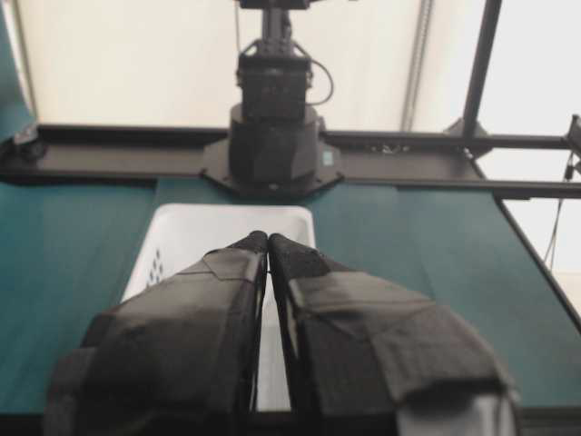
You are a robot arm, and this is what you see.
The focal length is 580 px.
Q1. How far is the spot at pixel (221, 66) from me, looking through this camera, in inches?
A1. Roughly 46.1 inches.

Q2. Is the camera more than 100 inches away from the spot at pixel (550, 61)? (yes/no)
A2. no

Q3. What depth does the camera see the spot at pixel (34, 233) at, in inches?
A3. Approximately 26.5 inches.

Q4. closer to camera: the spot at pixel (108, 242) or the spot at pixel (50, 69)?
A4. The spot at pixel (108, 242), it seems.

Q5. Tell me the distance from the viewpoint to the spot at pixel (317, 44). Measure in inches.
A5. Looks like 46.6 inches.

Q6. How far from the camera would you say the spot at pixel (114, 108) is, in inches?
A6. It's about 48.0 inches away.

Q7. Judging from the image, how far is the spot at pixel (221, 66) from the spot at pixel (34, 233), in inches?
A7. 24.4 inches

